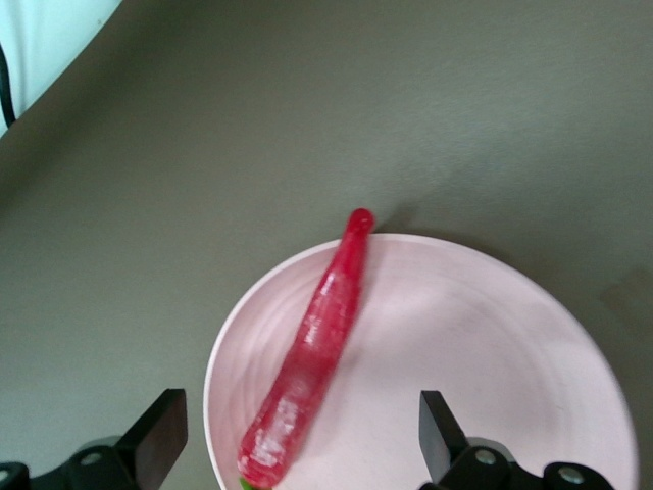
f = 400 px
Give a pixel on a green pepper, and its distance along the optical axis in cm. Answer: I can't find the green pepper in this picture.
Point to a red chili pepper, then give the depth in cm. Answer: column 311, row 342, 18.7 centimeters
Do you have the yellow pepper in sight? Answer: No.
